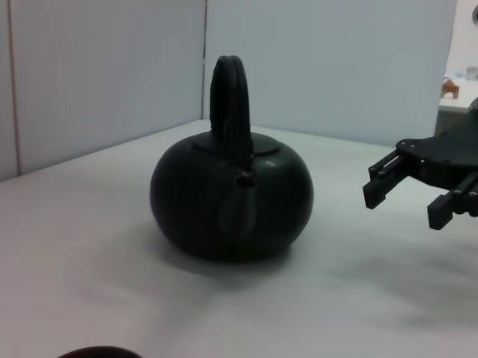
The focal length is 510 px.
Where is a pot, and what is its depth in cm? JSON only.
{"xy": [232, 199], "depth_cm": 33.8}
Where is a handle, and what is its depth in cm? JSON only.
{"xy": [230, 99], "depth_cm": 36.2}
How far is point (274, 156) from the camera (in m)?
0.39
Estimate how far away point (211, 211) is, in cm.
35.9
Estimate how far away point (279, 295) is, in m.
0.35
